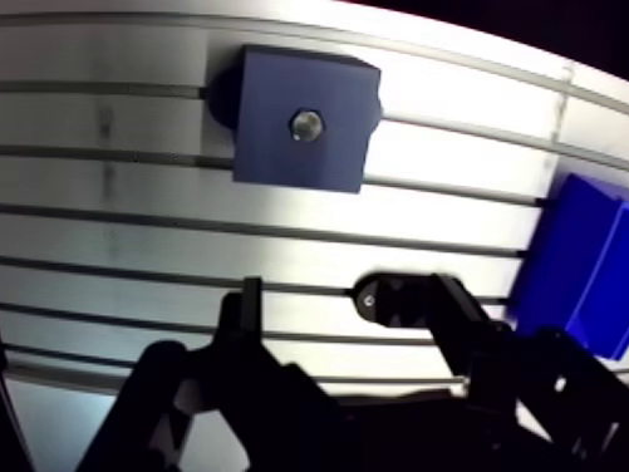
790 millimetres — is the spot at pixel (167,266) closer than that to the camera? Yes or no?
yes
Is the camera closer to the spot at pixel (362,216) than to the spot at pixel (325,33)? Yes or no?
no
how far between the spot at pixel (230,333) and the spot at pixel (362,216)
Reply in plain English.
The estimated distance from the spot at pixel (362,216) to the spot at pixel (230,333) is 248 millimetres.
How far is the spot at pixel (230,333) from where the picture was taken? Reply in plain English.
From the viewpoint of this photo, the spot at pixel (230,333) is 130 millimetres away.
How far does the spot at pixel (104,396) lie from the point of view of this shot? Reply in plain English.
The spot at pixel (104,396) has a depth from the camera of 407 millimetres.
The spot at pixel (325,33) is how far from the spot at pixel (97,77)? Reply in plain English.
Going straight from the spot at pixel (97,77) to the spot at pixel (325,33) covers 160 millimetres.
How far off is the spot at pixel (458,388) from the spot at pixel (167,266)? Reply in plain English.
Taking depth into account, the spot at pixel (167,266) and the spot at pixel (458,388) are 318 millimetres apart.
Please report the distance between the lens and the spot at pixel (458,388). Reply in plain English.
The camera is separated from the spot at pixel (458,388) by 472 millimetres.
